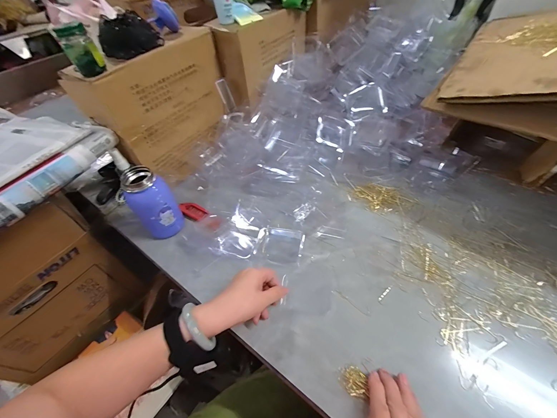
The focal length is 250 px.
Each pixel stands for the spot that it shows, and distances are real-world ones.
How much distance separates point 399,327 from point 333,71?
620 mm

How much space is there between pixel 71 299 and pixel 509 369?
33.45 inches

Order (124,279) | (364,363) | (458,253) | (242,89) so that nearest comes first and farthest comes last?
1. (364,363)
2. (458,253)
3. (242,89)
4. (124,279)

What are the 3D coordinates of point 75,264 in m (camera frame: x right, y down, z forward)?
(-0.463, 0.127, 0.578)

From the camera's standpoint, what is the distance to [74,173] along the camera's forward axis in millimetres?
447

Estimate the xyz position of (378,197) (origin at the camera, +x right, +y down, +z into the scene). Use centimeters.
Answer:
(21.6, -2.6, 54.9)

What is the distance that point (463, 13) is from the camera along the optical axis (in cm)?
67.7

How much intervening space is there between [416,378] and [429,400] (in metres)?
0.03

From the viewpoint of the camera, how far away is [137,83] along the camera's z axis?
1.549 feet

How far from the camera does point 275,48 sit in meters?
0.65

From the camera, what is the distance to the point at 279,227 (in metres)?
0.51

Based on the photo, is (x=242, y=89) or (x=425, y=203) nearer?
(x=425, y=203)

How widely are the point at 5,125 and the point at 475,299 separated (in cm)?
98.6

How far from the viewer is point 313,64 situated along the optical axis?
66.2cm

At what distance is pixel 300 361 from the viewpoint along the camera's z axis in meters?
0.36

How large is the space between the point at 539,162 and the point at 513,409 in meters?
0.48

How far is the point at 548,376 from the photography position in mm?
334

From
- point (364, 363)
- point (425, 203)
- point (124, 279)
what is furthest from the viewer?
point (124, 279)

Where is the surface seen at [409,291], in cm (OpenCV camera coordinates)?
(21.6, 13.5, 41.6)

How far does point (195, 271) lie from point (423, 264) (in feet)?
1.34

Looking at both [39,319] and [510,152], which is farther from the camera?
[510,152]

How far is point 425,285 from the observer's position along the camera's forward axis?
16.55 inches

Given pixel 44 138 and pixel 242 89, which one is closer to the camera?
pixel 44 138
